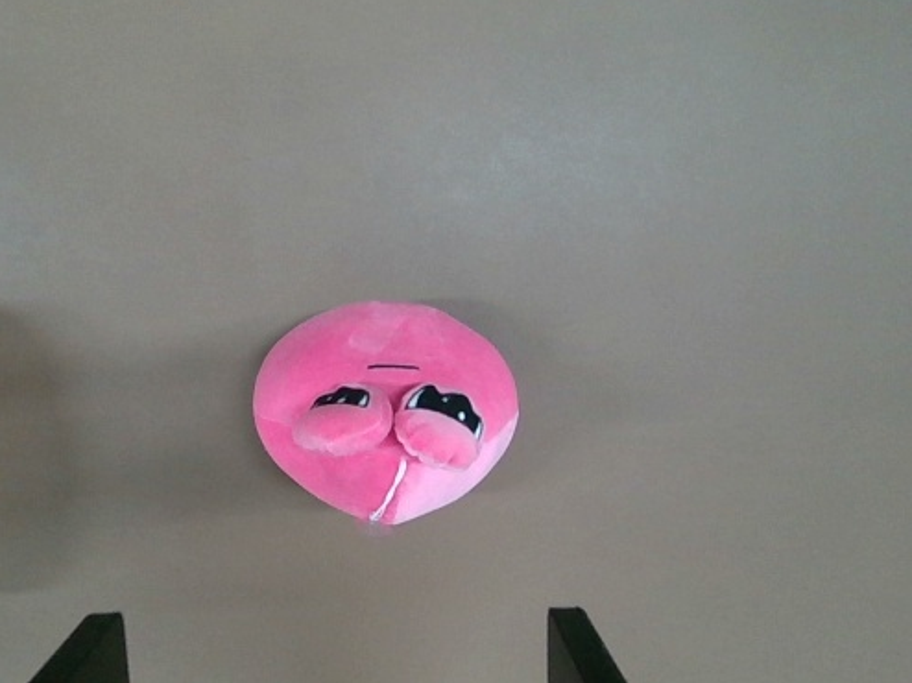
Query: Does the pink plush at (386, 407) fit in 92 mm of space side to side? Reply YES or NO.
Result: NO
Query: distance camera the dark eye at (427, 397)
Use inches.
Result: 17.1 in
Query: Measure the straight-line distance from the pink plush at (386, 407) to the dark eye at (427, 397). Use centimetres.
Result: 2.6 cm
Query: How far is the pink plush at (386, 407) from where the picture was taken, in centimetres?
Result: 42.9 cm
